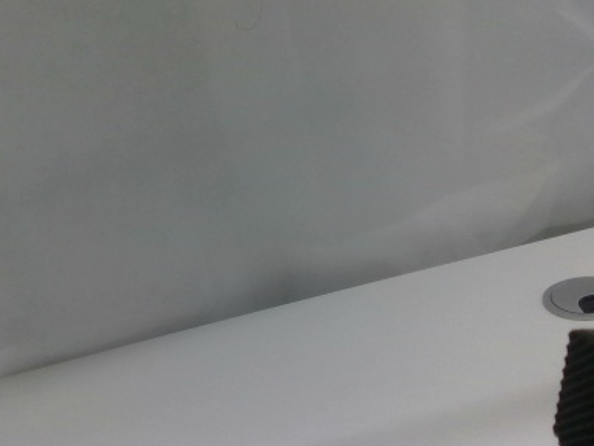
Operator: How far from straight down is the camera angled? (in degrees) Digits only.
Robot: 68
